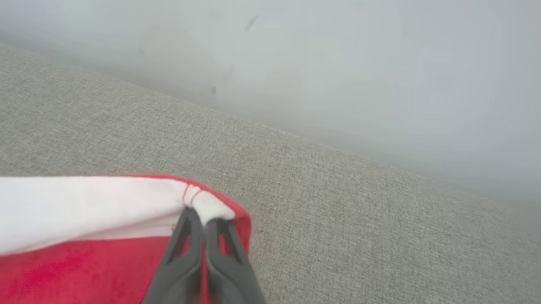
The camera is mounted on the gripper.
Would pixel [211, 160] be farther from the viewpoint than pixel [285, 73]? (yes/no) no
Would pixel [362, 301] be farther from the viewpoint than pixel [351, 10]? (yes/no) no
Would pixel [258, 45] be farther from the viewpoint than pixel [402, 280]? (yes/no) yes
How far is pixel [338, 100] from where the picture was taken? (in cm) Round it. 36
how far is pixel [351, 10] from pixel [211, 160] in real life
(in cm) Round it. 18
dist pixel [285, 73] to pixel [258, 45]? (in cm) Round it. 4
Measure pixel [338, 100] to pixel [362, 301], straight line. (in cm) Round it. 24
